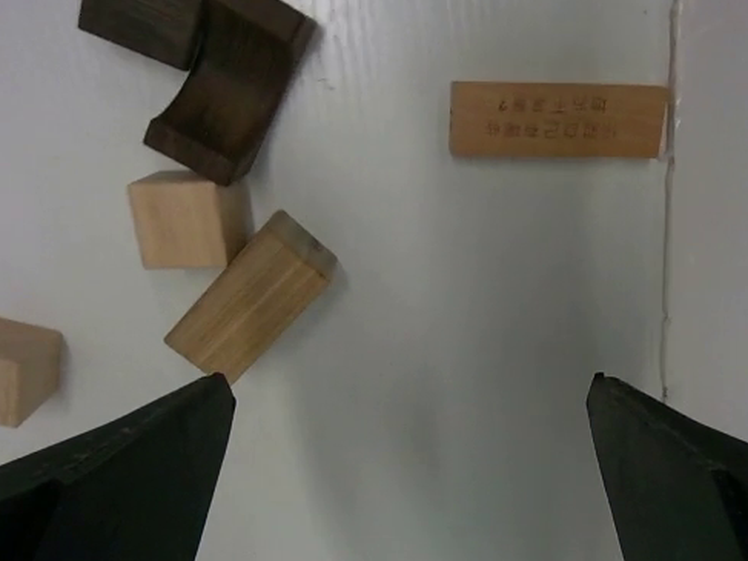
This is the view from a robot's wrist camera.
Q1. A caption banner slides in from one edge of the photo. From which edge, top or bottom, must it come to cover the tan block at 283,269 before the dark brown block at 140,2?
A1. bottom

Q2. Suppose the gripper picks items starting from the bottom of the frame and working up. Which of the dark brown block at 140,2 or the small tan cube at 0,363 does it pick first?
A2. the small tan cube

Q3. Imagine arms parked at each side of the frame. Which arm, left or right, would need to stretch less to reach the small tan cube at 0,363?
A3. left

Q4. Which way does the small tan cube at 0,363 travel if it's shoved inward, toward the photo's middle, left or right?
A4. right

Q5. In standard image pixel coordinates, would the check x(the dark brown block at 140,2) < x(the tan block at 283,269) pass?
A5. yes

Q6. From the camera's view, which side of the tan block at 283,269 should you push, left or right, to slide it toward the dark brown block at 140,2?
A6. right

